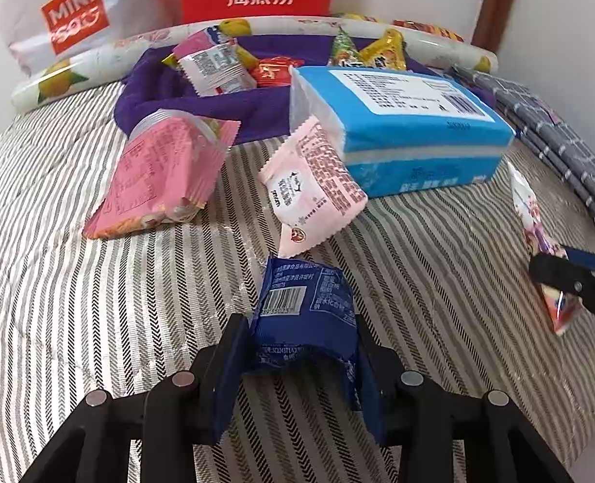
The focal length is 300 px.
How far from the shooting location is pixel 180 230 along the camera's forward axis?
15.8cm

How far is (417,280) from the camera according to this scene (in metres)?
0.149

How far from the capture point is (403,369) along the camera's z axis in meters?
0.079

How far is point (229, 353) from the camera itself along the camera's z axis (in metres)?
0.087

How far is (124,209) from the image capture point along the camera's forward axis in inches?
5.42

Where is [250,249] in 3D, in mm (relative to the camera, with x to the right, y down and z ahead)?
(-24, 4, 152)

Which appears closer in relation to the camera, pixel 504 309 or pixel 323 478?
pixel 323 478

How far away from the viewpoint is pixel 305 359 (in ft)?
0.392

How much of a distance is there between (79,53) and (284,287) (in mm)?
417

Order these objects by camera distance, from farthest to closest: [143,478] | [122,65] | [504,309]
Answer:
1. [122,65]
2. [504,309]
3. [143,478]

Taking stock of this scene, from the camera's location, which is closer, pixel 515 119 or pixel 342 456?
pixel 342 456

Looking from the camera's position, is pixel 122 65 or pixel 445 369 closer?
pixel 445 369

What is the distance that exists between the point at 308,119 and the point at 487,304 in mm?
152

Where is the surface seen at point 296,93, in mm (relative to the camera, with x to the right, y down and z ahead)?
(-1, -101, 187)

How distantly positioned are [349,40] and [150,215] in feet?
0.853

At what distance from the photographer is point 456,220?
7.07 inches

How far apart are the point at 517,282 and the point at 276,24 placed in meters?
0.396

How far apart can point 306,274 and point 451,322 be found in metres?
0.081

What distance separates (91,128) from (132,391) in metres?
0.257

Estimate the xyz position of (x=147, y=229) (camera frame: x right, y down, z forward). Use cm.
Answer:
(-8.6, -0.7, 15.7)

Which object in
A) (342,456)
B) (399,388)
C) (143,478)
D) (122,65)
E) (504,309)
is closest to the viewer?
(143,478)

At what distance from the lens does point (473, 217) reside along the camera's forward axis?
0.184m

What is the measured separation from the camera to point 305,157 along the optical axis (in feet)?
0.498
